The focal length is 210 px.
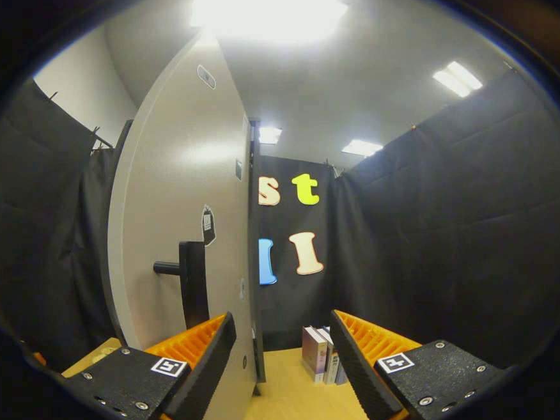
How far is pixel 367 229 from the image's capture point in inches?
16.14

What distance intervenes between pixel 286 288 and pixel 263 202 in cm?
22.0

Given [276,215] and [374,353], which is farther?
[276,215]

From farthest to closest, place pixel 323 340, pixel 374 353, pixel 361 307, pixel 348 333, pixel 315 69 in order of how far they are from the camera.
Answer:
pixel 315 69
pixel 361 307
pixel 323 340
pixel 348 333
pixel 374 353

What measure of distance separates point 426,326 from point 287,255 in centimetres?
32.0

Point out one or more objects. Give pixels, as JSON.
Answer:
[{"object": "table", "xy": [291, 403]}]

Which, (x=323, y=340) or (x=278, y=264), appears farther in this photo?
(x=278, y=264)

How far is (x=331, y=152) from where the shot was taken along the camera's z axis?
5.574ft

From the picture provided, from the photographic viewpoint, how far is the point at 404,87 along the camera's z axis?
37.58 inches

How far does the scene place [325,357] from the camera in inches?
6.19

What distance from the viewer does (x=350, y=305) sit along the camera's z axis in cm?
35.8

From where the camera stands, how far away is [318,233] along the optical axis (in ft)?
1.514

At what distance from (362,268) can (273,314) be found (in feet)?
0.679

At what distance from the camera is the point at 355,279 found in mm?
377

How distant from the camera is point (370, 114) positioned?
124.9cm

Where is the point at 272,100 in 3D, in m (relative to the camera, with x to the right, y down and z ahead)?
(-0.047, -0.826, 1.167)

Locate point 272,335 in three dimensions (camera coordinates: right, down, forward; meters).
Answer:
(-0.014, 0.274, 0.326)

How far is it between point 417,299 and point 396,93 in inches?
57.37
